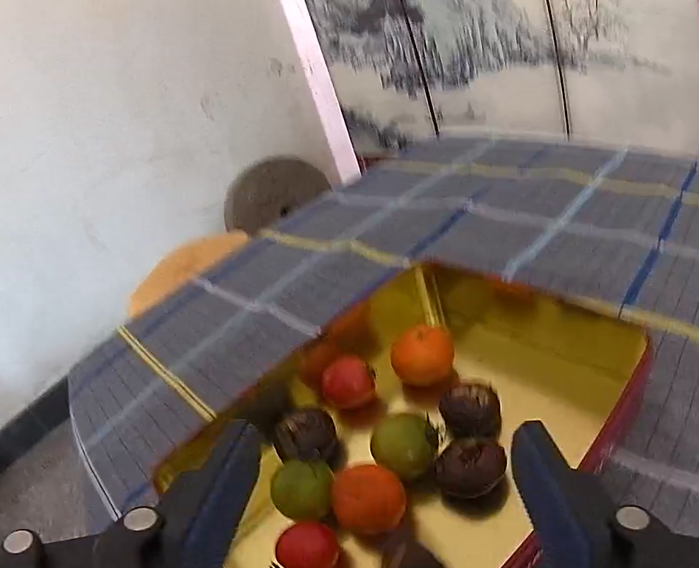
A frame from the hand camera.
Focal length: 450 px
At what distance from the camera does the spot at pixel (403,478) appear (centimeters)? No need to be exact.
22 cm, roughly.
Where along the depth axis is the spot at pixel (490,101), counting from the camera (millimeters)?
Approximately 1243 mm.
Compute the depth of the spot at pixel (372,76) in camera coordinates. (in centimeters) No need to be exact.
155 cm or so.
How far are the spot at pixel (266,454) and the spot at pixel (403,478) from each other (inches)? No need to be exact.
Just about 4 in.
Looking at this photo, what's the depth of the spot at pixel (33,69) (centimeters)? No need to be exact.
114 cm, roughly.
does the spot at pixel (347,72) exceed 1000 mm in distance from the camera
Yes
